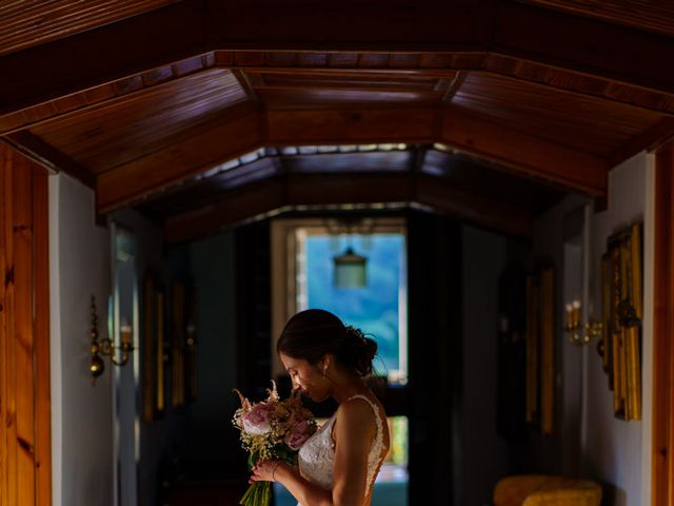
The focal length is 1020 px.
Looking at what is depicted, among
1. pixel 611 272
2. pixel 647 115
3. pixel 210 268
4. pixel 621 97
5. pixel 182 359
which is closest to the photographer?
pixel 621 97

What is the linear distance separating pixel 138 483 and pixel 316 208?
2748mm

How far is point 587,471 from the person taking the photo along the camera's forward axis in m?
6.07

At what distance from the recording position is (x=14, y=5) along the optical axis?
116 inches

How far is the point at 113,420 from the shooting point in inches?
245

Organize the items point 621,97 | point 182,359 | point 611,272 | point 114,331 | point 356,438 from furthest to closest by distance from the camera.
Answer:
point 182,359 → point 114,331 → point 611,272 → point 621,97 → point 356,438

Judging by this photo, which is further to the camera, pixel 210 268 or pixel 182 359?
pixel 210 268

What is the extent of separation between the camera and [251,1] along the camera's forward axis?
11.0 ft

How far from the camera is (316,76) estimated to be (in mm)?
4695

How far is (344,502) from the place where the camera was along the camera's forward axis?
121 inches

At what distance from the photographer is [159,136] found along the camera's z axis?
553 cm

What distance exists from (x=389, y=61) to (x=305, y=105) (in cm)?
186

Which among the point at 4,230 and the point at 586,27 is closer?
the point at 586,27

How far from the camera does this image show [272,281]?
463 inches

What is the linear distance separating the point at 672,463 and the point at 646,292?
762 millimetres

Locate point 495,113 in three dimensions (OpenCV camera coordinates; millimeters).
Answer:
(828, -729, 5309)

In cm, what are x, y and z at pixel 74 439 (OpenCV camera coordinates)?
(-130, 92, 502)

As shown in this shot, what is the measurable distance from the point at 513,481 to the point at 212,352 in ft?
18.5

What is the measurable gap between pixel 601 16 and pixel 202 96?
2.19 m

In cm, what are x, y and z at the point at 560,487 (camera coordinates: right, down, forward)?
(117, 123, 532)

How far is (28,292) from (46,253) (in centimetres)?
27

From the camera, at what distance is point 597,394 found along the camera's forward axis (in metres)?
5.76

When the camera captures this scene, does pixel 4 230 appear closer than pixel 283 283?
Yes
